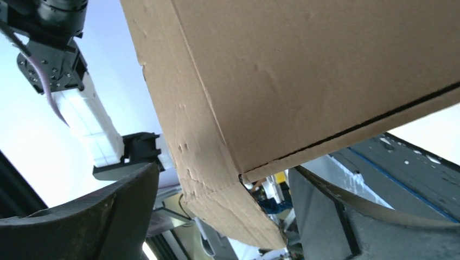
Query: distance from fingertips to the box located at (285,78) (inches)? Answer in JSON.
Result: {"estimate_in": 2.7}
